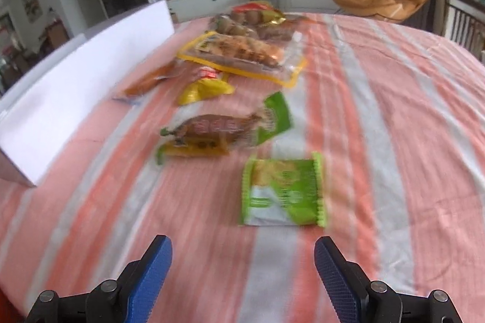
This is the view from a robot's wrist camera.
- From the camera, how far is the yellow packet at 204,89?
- 24.5 centimeters
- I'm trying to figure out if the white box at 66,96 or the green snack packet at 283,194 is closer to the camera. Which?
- the green snack packet
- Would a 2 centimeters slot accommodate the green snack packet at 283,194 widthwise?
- no
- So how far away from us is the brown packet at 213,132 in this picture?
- 18.1 centimeters
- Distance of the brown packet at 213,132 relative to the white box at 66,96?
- 25.1 centimeters
